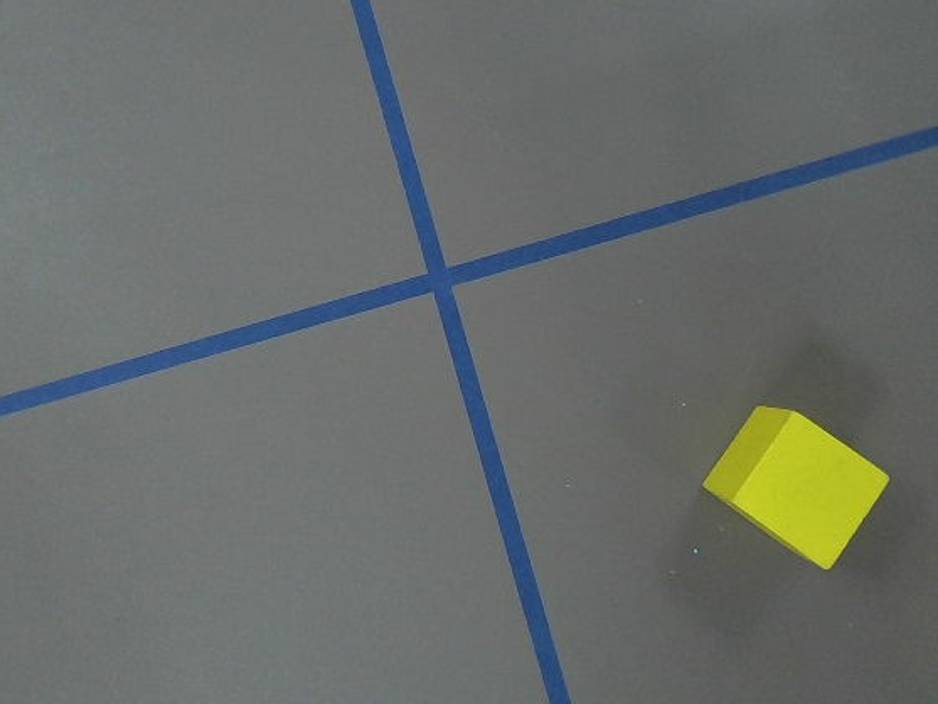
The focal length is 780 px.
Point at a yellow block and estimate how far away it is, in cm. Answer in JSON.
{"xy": [800, 484], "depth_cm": 33.3}
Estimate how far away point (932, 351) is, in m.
0.385
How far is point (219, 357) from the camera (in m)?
0.405
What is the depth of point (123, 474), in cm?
40.2
